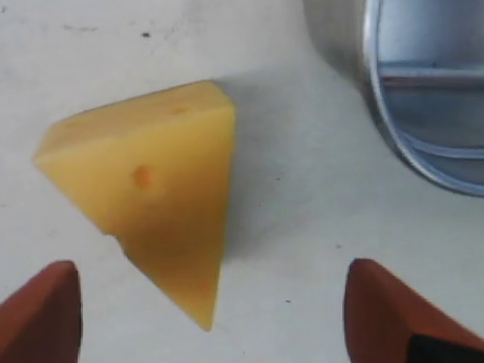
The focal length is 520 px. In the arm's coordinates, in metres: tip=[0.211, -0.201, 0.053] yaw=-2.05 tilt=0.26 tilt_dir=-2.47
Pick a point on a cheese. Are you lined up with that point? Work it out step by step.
Cheese: pixel (151, 180)
Going straight down, the gripper lands at: (194, 246)
Gap right in the image ≈ -0.011 m
Gap up in the image ≈ 0.020 m
Image right, in the arm's axes = (cos(yaw), sin(yaw)) = (cos(-2.05), sin(-2.05)) = (-0.461, -0.887)
Image up, in the arm's axes = (-sin(yaw), cos(yaw)) = (0.887, -0.461)
Move = gap right × image right + gap up × image up = -0.011 × (-0.461, -0.887) + 0.020 × (0.887, -0.461) = (0.023, 0.001) m
Goal = tip + move = (0.211, -0.201) + (0.023, 0.001) = (0.234, -0.200) m
Length of the move = √(0.023² + 0.001²) = 0.023 m
Lined up (within 0.02 m)? 0.023 ≥ 0.02, so no
